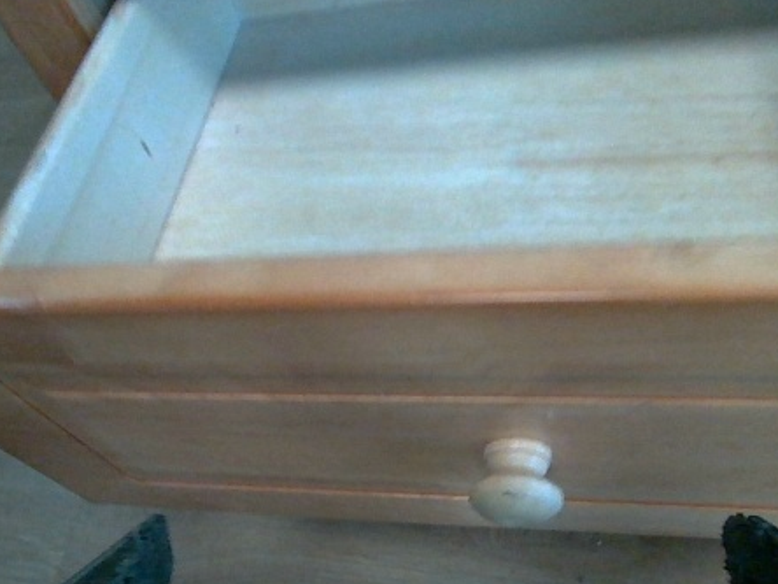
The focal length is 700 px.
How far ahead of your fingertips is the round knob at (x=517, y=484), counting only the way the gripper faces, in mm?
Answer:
64 mm
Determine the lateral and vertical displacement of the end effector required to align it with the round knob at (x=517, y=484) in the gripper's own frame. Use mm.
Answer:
26 mm right, 43 mm down
